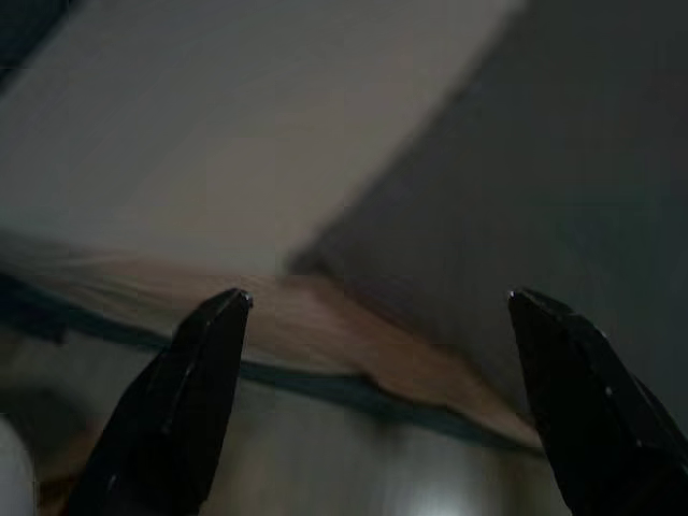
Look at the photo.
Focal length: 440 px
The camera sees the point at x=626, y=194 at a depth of 27 centimetres.
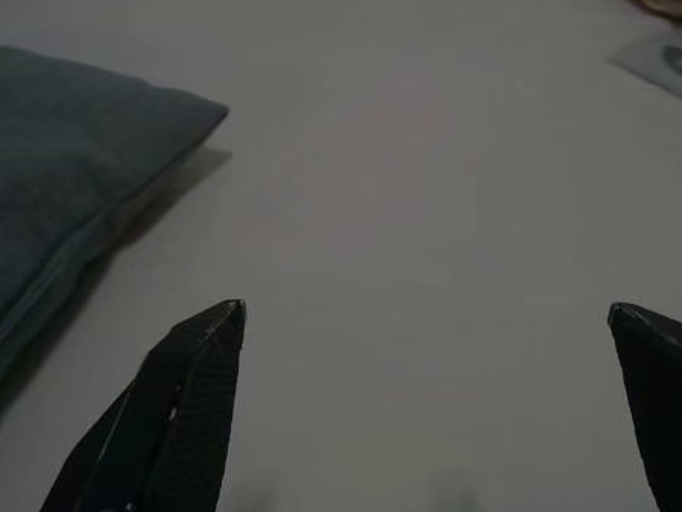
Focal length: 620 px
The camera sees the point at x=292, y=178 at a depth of 39 centimetres.
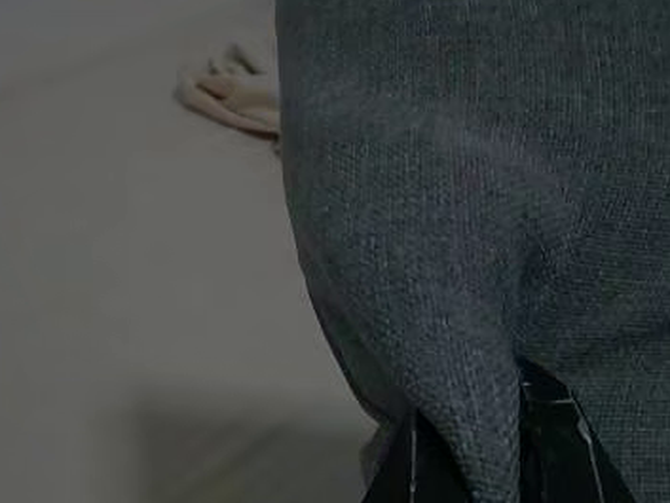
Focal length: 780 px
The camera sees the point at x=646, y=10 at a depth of 12 centimetres.
